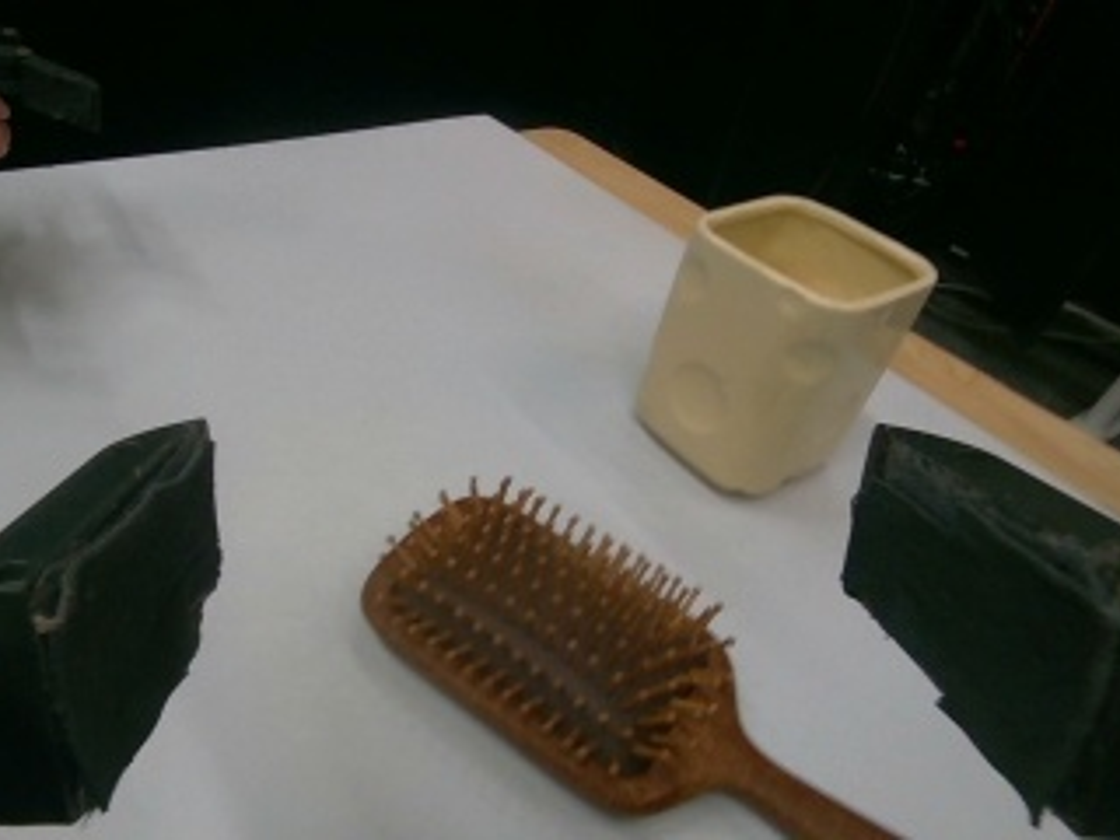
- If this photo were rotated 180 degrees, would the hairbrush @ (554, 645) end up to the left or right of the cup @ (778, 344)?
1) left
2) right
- 2)
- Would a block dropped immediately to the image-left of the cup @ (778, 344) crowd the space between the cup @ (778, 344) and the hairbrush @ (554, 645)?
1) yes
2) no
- 1)
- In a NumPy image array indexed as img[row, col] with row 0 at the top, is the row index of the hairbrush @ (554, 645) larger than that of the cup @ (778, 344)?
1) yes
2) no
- 1)
